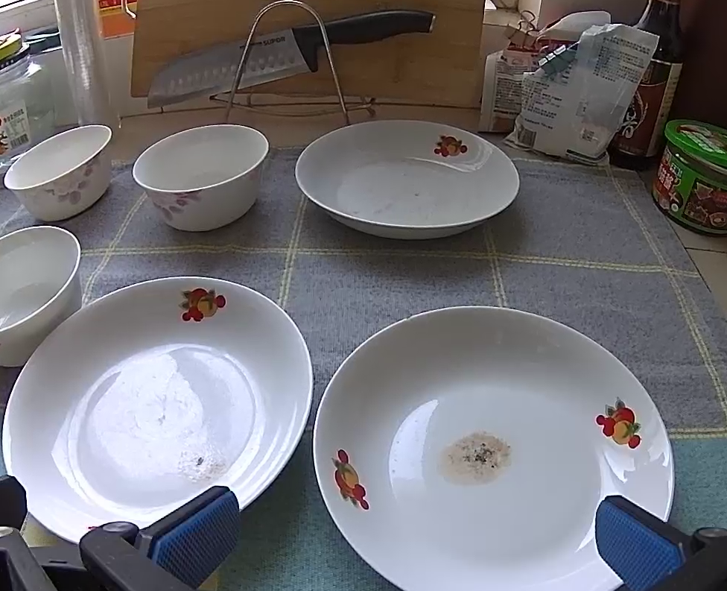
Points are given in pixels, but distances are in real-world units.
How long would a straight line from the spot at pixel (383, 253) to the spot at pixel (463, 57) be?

22.4 cm

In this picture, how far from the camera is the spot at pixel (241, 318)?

33.5 cm

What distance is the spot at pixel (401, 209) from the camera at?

44.6 cm

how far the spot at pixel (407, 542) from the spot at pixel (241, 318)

16.7 cm

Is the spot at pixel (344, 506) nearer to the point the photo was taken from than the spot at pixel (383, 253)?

yes

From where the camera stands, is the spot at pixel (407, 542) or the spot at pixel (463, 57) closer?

the spot at pixel (407, 542)

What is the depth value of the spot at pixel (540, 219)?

45.0 cm

